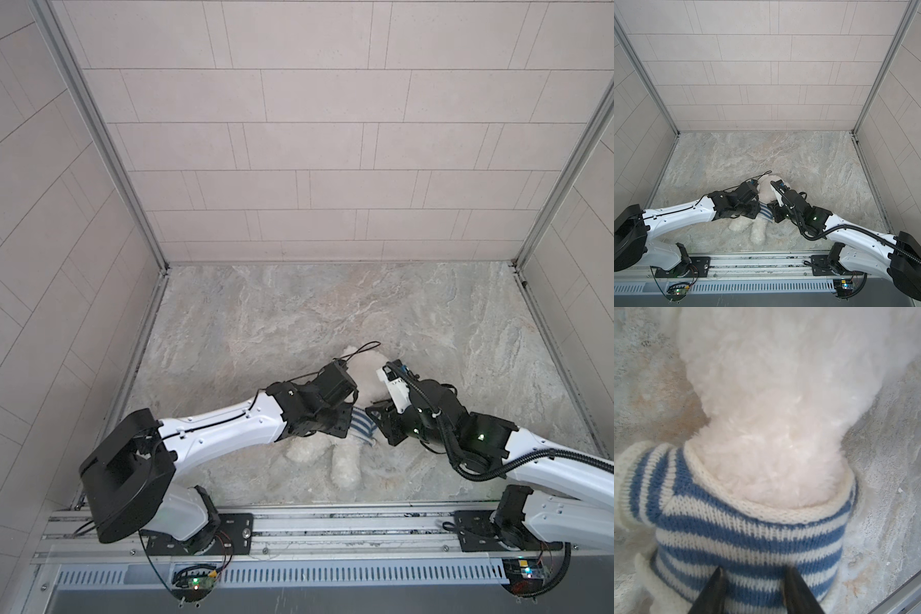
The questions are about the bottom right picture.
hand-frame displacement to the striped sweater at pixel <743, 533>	left 0.00m; up 0.03m; forward 0.00m
